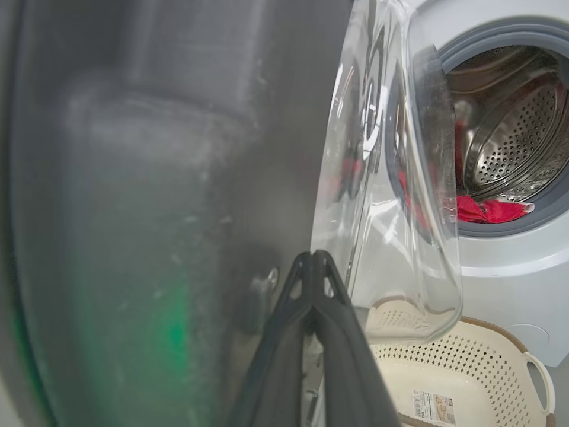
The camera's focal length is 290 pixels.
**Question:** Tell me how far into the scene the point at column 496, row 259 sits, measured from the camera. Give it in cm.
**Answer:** It's roughly 48.0 cm from the lens.

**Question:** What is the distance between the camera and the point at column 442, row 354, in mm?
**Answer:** Estimated at 547 mm.

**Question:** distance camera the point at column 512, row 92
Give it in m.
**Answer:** Around 0.584 m.

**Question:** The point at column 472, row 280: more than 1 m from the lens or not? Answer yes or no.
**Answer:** no

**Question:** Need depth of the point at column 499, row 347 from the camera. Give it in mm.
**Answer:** 483 mm.

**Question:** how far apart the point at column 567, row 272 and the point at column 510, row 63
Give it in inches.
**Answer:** Roughly 17.2 in.

